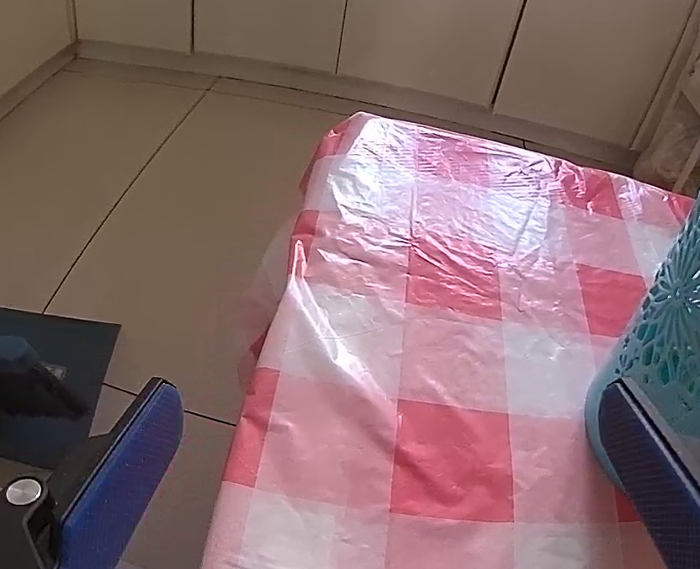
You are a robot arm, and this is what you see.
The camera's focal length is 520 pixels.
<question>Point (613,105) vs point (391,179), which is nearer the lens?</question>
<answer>point (391,179)</answer>
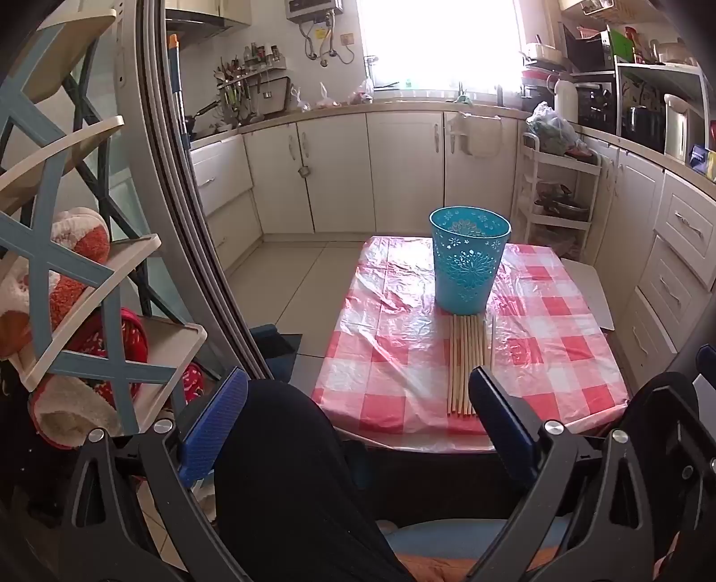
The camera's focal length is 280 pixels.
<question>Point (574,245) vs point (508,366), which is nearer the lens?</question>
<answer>point (508,366)</answer>
